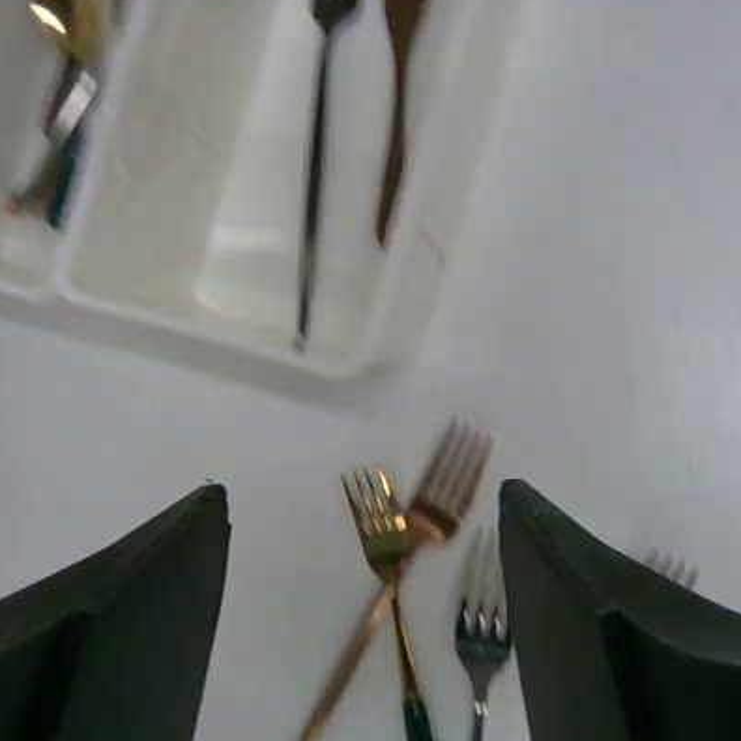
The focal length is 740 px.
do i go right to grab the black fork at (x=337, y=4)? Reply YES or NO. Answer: NO
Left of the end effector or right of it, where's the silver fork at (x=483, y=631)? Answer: right
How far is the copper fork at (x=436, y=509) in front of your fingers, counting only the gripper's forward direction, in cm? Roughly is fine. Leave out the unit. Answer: 10
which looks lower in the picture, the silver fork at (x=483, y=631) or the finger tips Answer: the silver fork at (x=483, y=631)
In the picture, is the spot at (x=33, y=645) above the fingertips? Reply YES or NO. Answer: NO
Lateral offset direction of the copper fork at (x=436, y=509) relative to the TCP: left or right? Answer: right
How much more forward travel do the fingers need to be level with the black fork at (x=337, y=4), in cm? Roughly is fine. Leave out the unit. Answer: 30
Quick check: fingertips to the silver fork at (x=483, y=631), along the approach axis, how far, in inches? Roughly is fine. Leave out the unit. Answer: 2
